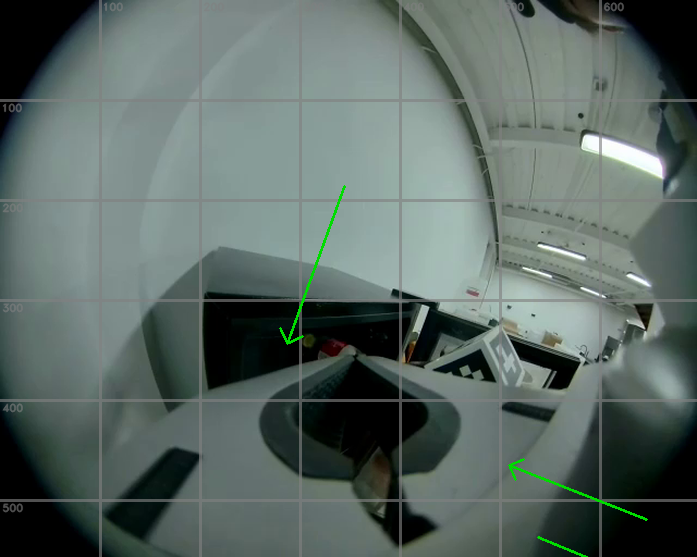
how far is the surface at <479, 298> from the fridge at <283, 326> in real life Approx. 103.6 inches
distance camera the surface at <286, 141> Approx. 14.3 inches
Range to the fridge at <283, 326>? Approx. 5.8 inches
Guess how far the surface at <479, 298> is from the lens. Approx. 77.5 inches
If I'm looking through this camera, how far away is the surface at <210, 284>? Approx. 4.8 inches
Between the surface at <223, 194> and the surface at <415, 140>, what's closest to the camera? The surface at <223, 194>
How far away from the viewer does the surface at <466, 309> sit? Approx. 82.2 inches
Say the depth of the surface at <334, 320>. Approx. 7.5 inches
